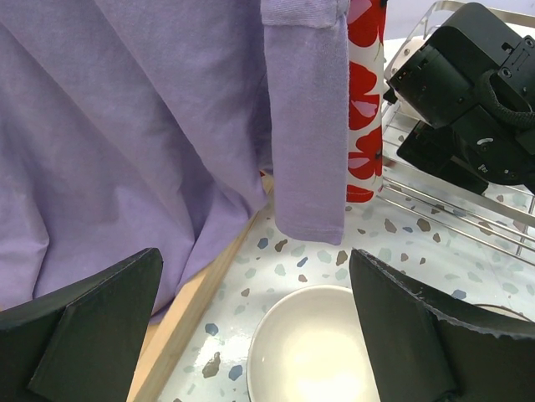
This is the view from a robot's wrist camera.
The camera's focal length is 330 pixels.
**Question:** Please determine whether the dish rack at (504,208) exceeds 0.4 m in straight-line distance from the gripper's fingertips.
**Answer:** Nope.

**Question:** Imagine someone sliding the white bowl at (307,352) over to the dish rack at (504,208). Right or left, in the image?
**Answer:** right

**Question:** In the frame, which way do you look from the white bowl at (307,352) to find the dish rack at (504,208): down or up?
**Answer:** up

